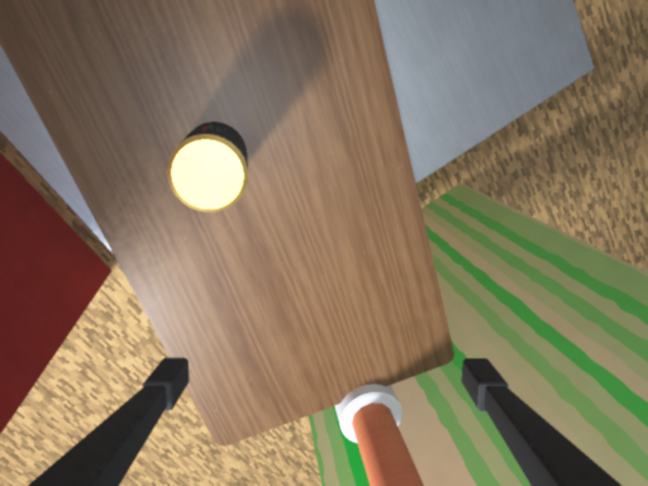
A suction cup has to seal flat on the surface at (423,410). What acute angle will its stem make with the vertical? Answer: 90 degrees
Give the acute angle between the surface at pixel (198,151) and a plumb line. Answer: 90 degrees
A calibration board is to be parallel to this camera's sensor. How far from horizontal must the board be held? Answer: 22 degrees
